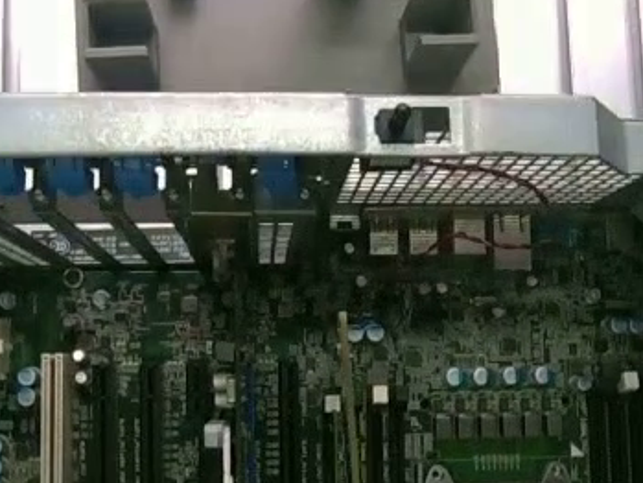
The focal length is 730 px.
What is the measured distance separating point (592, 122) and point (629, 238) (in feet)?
0.483

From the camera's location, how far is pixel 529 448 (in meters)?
0.330

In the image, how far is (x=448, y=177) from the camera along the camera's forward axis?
27.2 centimetres

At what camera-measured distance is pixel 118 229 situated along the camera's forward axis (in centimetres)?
25.4

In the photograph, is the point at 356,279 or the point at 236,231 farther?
the point at 356,279

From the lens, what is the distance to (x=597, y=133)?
0.654 ft

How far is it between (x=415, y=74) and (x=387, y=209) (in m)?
0.086

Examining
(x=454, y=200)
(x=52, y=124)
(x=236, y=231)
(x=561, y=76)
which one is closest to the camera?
(x=52, y=124)

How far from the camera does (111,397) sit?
1.042 ft

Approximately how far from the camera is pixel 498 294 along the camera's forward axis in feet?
1.128

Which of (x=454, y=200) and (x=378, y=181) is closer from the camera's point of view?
(x=378, y=181)

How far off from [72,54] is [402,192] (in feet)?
0.609

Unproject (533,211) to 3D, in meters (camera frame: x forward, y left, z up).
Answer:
(0.321, -0.092, 0.013)

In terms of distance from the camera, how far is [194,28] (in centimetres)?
36.9

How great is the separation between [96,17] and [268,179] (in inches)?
6.44

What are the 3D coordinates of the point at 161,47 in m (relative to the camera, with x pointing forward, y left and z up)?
(0.366, 0.078, 0.094)

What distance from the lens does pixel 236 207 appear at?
230 mm

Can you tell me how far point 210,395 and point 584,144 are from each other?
19.7 cm

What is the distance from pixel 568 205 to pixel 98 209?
0.194 metres

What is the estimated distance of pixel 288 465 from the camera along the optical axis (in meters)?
0.314

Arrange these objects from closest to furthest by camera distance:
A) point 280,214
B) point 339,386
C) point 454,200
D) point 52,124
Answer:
1. point 52,124
2. point 280,214
3. point 454,200
4. point 339,386

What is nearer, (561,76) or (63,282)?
(63,282)

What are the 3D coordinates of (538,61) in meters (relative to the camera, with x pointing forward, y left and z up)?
(0.387, -0.112, 0.091)
